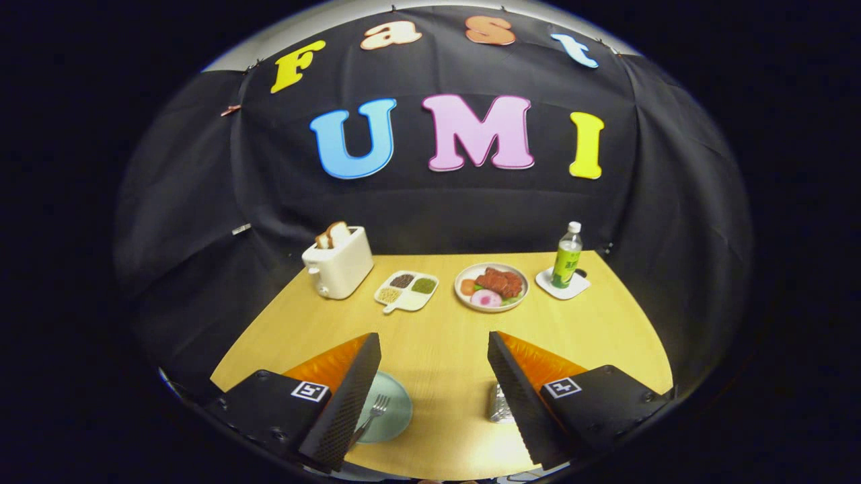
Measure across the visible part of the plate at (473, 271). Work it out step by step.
True span ≈ 20.7 cm
Edge pixels: (454, 287), (529, 287)
Span in pixels = 529 − 454 = 75 px
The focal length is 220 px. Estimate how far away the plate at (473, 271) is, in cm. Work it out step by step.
Distance from the camera = focal length × true span / span in pixels = 220 × 20.7 / 75 = 60.7 cm
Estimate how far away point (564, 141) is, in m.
0.578
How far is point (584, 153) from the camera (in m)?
0.589
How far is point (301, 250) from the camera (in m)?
0.907
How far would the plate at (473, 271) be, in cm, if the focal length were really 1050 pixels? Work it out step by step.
Distance from the camera = focal length × true span / span in pixels = 1050 × 20.7 / 75 = 289.8 cm
